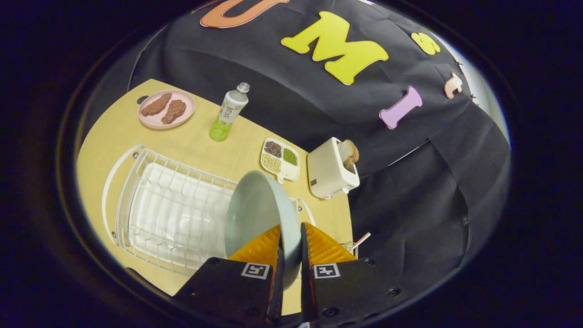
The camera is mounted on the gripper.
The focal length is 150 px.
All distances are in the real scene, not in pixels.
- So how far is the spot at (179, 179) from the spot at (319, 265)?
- around 383 millimetres
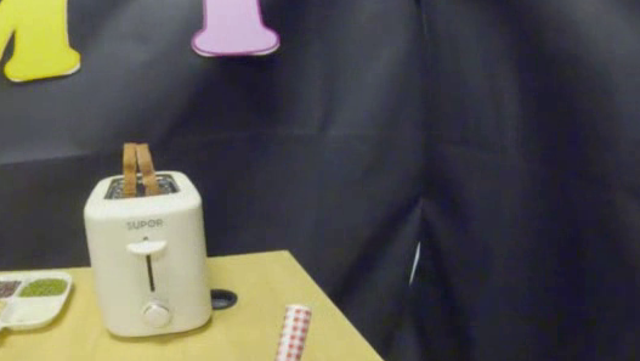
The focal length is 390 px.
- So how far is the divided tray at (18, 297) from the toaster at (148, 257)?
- around 266 millimetres
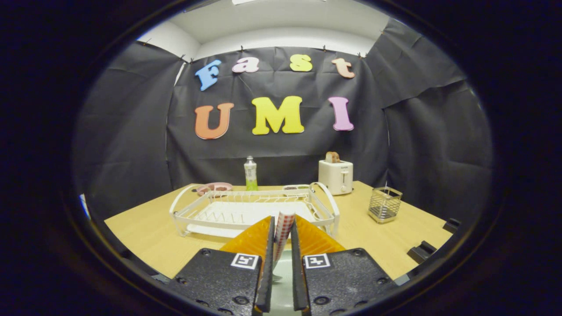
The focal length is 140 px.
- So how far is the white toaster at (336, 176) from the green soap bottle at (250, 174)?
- around 416 millimetres
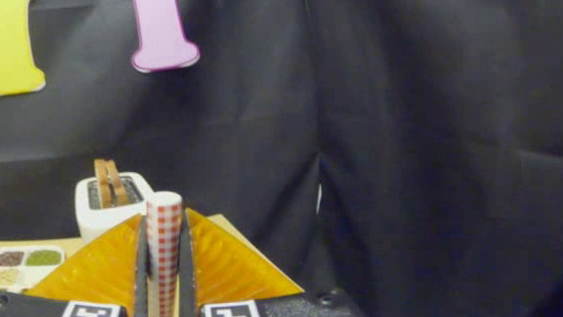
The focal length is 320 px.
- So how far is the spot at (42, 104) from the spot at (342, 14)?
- around 768 millimetres
